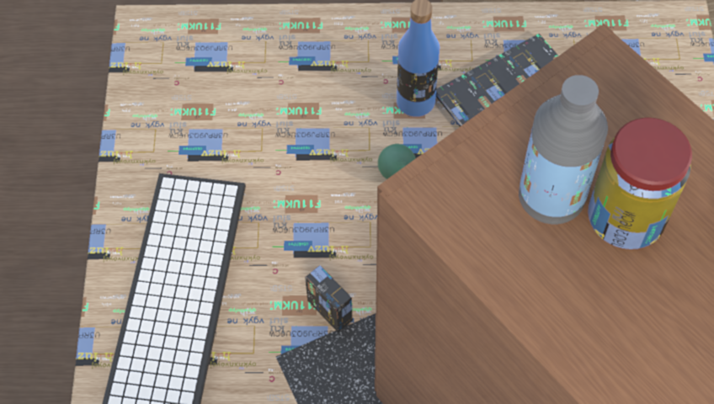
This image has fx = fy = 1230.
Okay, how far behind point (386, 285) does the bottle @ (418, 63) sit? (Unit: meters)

0.43 meters

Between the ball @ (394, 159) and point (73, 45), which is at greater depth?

point (73, 45)

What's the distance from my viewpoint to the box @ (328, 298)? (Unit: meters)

1.65 meters

